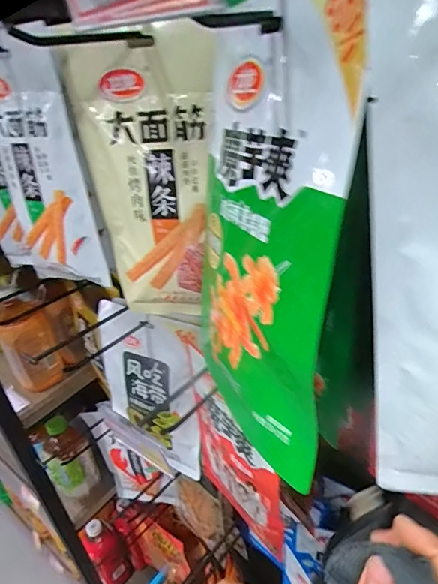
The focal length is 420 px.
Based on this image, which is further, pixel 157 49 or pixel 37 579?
pixel 37 579

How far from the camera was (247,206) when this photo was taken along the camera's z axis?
24.4 cm

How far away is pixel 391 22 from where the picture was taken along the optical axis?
0.461ft

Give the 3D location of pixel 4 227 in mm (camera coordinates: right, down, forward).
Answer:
(-289, -87, 566)

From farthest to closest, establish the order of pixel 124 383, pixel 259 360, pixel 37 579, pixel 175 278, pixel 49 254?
pixel 37 579, pixel 124 383, pixel 49 254, pixel 175 278, pixel 259 360

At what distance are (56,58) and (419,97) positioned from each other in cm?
27.8

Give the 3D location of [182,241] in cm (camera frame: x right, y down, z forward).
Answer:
(-3.2, -4.5, 37.2)

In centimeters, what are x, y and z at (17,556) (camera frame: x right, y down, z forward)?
(-75.6, 99.2, 157.1)

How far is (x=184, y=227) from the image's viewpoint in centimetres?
36.5

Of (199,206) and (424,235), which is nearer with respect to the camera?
(424,235)

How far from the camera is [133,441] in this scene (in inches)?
14.16

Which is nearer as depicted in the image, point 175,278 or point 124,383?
point 175,278

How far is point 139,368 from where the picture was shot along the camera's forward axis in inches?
23.75

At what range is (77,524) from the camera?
0.93 meters

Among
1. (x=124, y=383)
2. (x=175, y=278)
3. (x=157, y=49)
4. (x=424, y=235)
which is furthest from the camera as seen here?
(x=124, y=383)

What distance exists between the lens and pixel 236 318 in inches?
10.46

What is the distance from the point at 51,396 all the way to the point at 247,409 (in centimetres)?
63.0

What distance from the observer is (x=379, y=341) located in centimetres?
20.8

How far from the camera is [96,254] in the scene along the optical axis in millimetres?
418

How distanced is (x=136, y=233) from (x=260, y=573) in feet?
3.05

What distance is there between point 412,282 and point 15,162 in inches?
14.47

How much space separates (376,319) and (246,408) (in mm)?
117

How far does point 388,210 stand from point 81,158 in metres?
0.27
